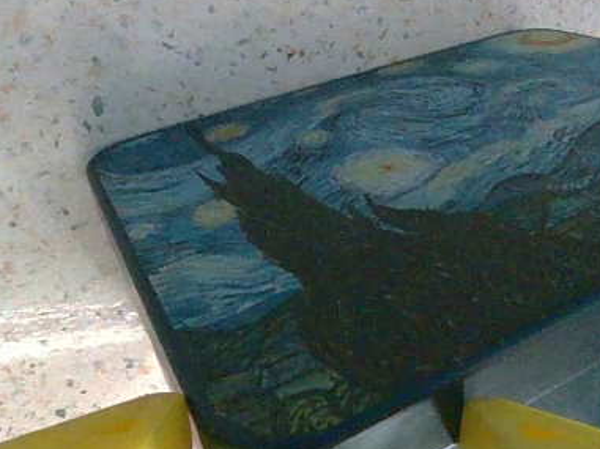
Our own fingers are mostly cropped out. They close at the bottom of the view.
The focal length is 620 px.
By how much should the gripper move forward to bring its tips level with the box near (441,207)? 4.2 centimeters
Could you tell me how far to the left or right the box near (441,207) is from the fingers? 2.3 centimeters to the right
